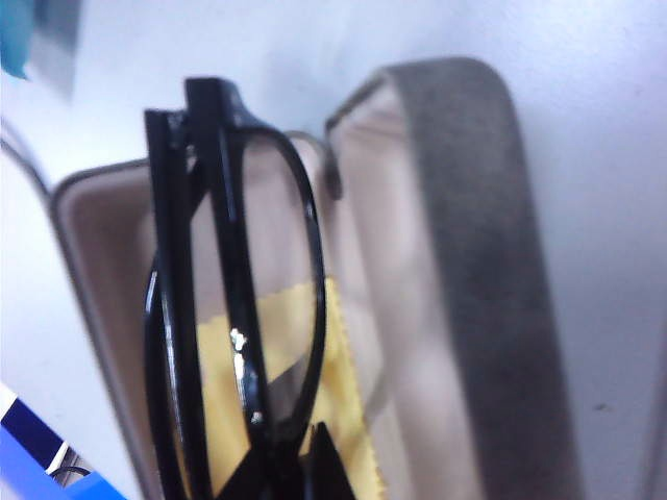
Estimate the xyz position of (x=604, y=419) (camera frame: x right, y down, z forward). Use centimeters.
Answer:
(6.1, 3.9, 10.9)

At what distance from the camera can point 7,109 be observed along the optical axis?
7.73 inches

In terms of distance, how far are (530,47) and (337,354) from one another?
0.313ft

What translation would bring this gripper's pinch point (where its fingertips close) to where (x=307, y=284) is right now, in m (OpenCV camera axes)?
(0.000, -0.027, 0.039)

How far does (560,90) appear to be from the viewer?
97 mm

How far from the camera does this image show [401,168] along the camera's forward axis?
118mm

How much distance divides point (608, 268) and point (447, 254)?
0.04 m

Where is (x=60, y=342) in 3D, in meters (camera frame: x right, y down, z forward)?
(-0.130, 0.044, 0.222)

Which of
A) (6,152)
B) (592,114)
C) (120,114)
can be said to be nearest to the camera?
(592,114)

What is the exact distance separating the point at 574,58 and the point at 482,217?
37 mm

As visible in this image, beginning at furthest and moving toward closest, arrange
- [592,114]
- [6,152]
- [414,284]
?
[6,152], [414,284], [592,114]

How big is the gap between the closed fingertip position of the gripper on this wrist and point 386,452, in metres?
0.06

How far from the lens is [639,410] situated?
10.5 cm

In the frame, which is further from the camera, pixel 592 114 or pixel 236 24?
pixel 236 24

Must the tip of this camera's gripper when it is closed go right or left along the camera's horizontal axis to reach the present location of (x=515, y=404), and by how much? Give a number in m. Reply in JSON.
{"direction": "right", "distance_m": 0.053}

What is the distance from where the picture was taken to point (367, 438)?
14.9 centimetres

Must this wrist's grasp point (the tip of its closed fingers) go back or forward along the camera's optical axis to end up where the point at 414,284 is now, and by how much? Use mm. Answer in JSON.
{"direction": "forward", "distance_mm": 29}

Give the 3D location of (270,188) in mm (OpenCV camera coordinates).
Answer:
(-19, -17, 131)

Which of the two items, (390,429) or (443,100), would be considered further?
(390,429)

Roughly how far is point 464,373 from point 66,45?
0.564 feet

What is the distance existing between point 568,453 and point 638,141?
0.246 ft

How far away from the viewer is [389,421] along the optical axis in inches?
5.56

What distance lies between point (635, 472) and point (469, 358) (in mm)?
44

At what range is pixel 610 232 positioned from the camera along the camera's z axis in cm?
9.9

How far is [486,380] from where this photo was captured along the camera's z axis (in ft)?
0.40

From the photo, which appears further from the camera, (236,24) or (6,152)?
(6,152)

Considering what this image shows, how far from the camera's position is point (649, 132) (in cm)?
9.1
